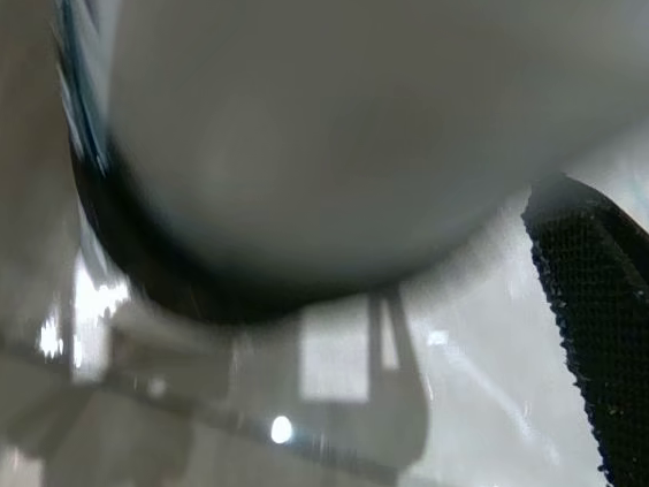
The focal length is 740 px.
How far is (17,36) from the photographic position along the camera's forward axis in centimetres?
28.0

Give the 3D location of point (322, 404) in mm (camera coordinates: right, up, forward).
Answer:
(-2, -60, 283)

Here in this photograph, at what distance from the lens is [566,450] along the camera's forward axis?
0.997 feet

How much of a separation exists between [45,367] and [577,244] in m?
0.20

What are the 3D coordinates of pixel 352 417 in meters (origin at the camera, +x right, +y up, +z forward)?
(0.009, -0.064, 0.285)

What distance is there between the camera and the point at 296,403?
281 millimetres

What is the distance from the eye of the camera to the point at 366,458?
28.3 centimetres

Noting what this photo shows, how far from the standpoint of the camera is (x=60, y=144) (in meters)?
0.28

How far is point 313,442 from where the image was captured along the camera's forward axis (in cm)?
27.9

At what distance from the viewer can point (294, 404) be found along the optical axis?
28.0cm

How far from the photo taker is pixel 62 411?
256 mm

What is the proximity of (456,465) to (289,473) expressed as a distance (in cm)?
6.3

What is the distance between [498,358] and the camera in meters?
0.30

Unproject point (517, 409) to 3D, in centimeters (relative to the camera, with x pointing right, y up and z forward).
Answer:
(7.1, -6.3, 30.3)
